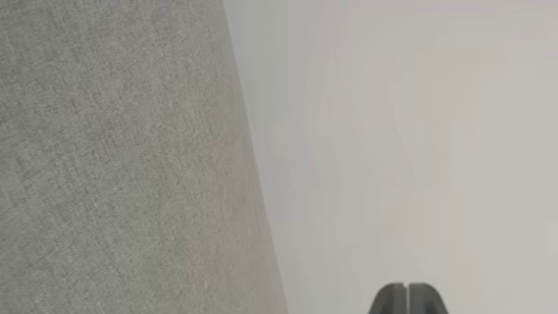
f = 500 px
The spot at pixel [124, 19] appears at a camera distance of 8.8 in.
Of the pair the spot at pixel [229, 188] and the spot at pixel [100, 92], the one farther out is the spot at pixel [229, 188].
The spot at pixel [127, 57] lies at a distance from the spot at pixel [21, 291] of about 3.8 in.
The distance from the camera to the spot at pixel [127, 57] is 8.7 in.
